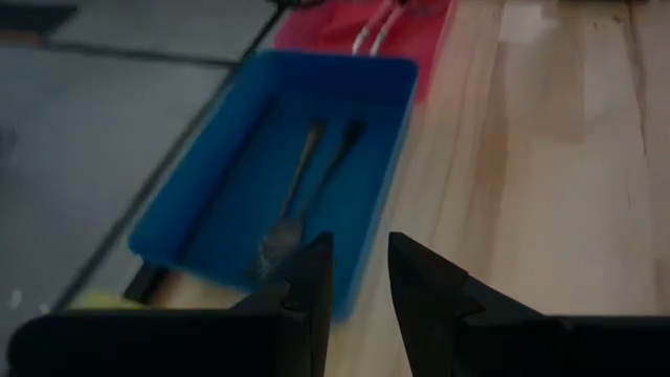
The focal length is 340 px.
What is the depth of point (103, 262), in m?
1.352
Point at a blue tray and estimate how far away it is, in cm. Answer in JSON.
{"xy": [213, 213], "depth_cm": 34.3}
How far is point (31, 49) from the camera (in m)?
2.466
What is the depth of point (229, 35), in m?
2.154
